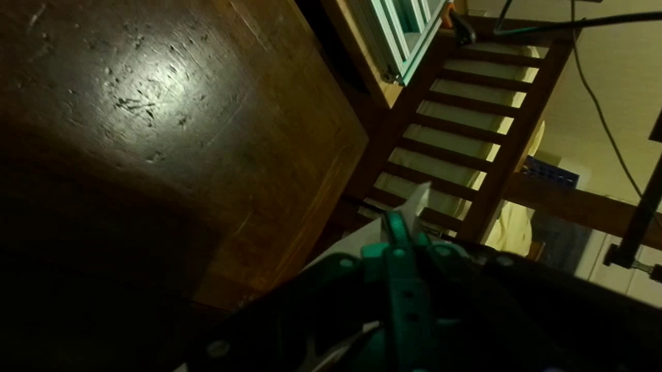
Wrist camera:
**Is it pixel (534, 81) or pixel (216, 155) that's closer to the camera? Use a full sentence.**
Between pixel (534, 81) and pixel (216, 155), the one that comes first in depth is pixel (216, 155).

**Pixel (112, 124): less than 0.15 m from camera? Write 1 for yes and 0 for no.**
0

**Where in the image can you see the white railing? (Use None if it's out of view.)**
None

**Locate the wooden railing with one point. (Use None if it's out of view.)**
(465, 134)

